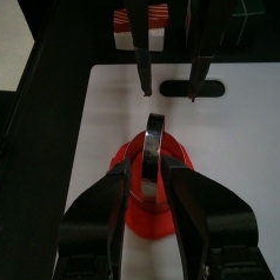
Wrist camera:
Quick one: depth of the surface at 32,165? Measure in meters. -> 0.235
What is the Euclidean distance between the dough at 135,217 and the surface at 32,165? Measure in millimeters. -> 149
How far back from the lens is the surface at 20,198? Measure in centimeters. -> 21.9
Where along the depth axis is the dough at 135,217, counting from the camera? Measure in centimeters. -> 18.4
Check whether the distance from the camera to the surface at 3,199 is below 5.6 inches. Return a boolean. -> False
